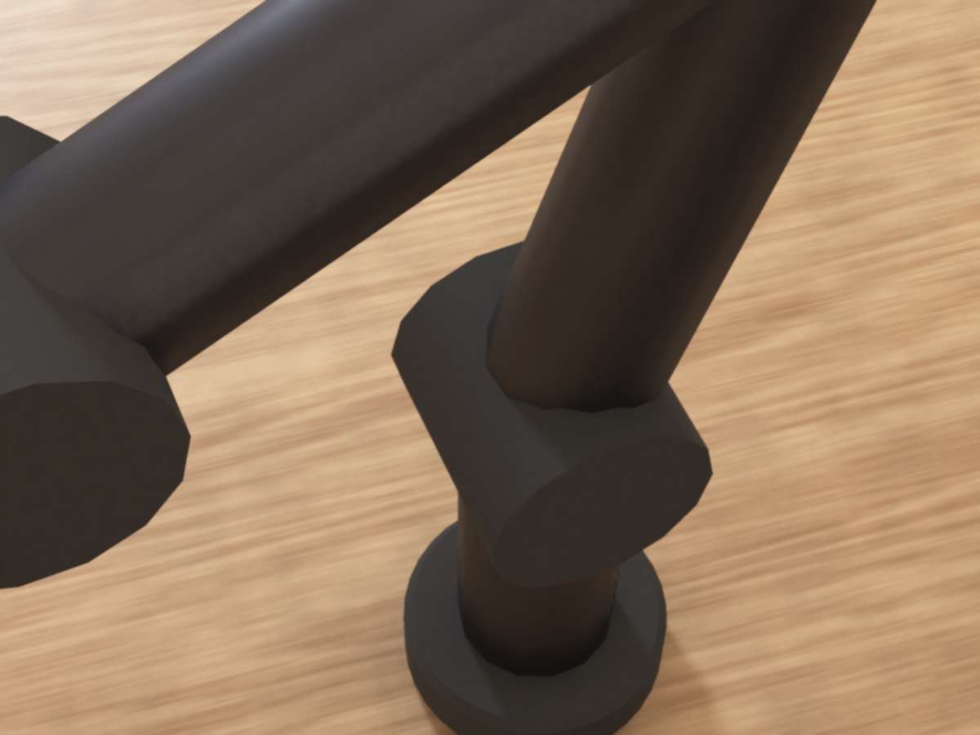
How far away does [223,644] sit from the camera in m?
0.924

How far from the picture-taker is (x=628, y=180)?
636 millimetres

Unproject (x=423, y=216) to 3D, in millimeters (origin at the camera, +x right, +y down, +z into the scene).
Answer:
(-37, -85, 1079)

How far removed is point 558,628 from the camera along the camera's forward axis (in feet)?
2.755

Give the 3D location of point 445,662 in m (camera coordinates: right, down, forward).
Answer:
(-0.020, 0.135, 0.881)

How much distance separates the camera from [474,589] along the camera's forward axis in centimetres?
84.2

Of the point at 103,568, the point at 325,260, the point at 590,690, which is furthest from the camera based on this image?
the point at 103,568

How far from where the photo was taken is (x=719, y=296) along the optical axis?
1.049 metres

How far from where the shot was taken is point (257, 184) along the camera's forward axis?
51.8 centimetres

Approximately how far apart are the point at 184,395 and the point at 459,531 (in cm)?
23.3

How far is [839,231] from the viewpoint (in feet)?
3.532

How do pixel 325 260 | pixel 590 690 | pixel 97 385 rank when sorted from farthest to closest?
pixel 590 690 > pixel 325 260 > pixel 97 385

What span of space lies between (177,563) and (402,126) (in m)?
0.476

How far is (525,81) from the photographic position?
0.528m

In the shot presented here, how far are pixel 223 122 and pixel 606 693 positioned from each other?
0.434m

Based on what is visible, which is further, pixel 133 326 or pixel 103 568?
pixel 103 568

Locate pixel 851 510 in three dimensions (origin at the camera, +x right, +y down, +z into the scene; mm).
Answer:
(183, 72, 972)

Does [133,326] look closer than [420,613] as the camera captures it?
Yes

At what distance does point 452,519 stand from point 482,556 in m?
0.157

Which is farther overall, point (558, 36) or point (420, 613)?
point (420, 613)

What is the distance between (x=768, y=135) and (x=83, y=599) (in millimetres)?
470

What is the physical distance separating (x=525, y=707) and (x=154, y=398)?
0.394 metres

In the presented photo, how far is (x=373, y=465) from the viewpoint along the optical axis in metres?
0.984
